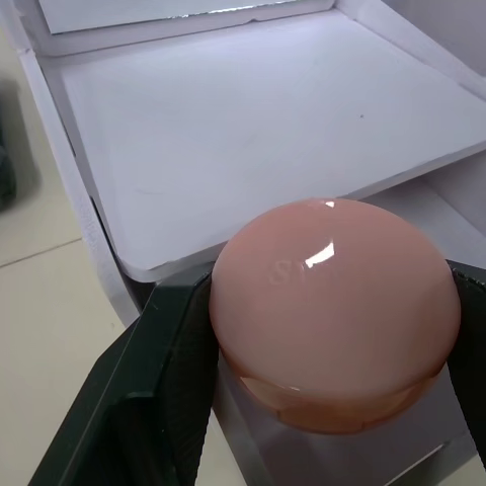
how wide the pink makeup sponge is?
0.054 m
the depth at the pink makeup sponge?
0.083 m
